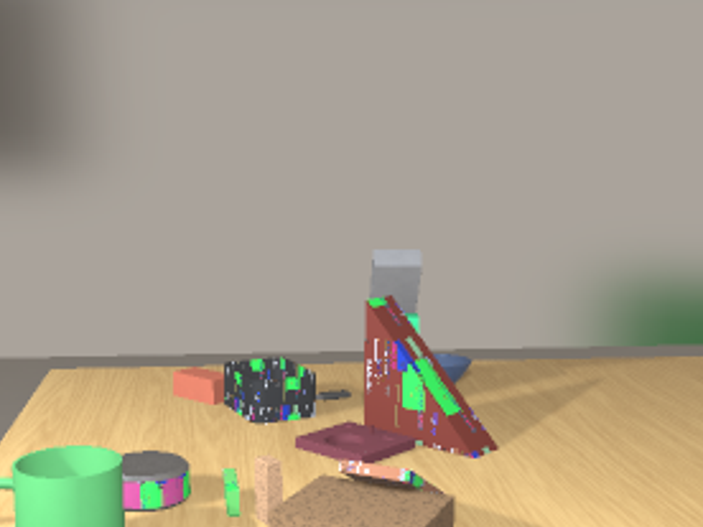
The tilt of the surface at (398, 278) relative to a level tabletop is 50 degrees.
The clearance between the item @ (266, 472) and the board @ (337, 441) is 16.7 centimetres.
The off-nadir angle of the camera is 83 degrees.
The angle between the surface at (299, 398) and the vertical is 0 degrees.
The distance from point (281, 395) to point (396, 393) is 15.3 centimetres.
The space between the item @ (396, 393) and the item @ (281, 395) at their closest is 8.5 centimetres.
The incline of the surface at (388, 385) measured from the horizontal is 90 degrees.
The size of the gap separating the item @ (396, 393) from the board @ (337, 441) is 1.0 centimetres.
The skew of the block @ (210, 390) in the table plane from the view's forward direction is 51 degrees.
